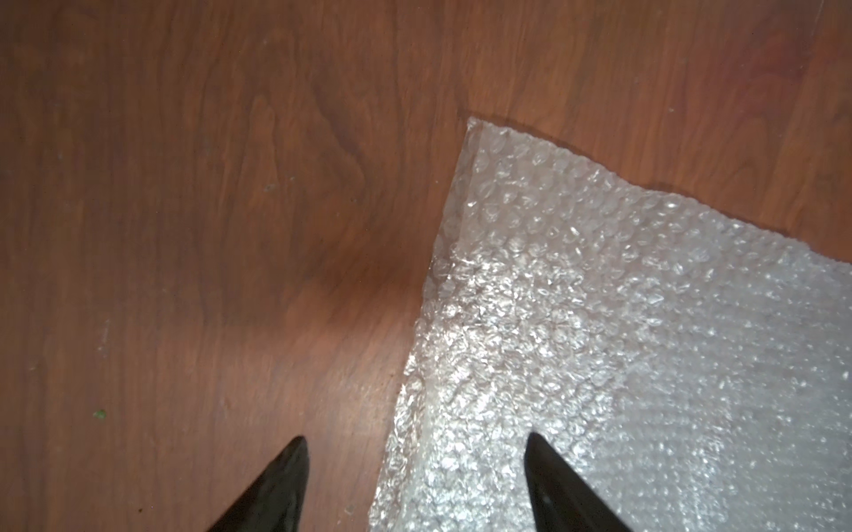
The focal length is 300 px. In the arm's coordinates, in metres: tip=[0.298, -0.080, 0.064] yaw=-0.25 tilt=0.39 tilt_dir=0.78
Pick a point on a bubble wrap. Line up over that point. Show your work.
Bubble wrap: at (625, 324)
Spot straight below the gripper: (400, 368)
Offset right in the image ≈ 0.124 m
Offset up in the image ≈ 0.012 m
Image right, in the arm's axes = (cos(yaw), sin(yaw)) = (cos(-0.25), sin(-0.25)) = (0.969, -0.247)
Image up, in the arm's axes = (-sin(yaw), cos(yaw)) = (0.247, 0.969)
Move = offset right * image right + offset up * image up = 0.124 * (0.969, -0.247) + 0.012 * (0.247, 0.969) = (0.123, -0.019) m
Goal = tip + move = (0.298, -0.080) + (0.123, -0.019) = (0.421, -0.099) m
Length of the move = sqrt(0.123^2 + (-0.019)^2) = 0.124 m
Lined up before the move (within 0.02 m)? 0.124 >= 0.02, so no
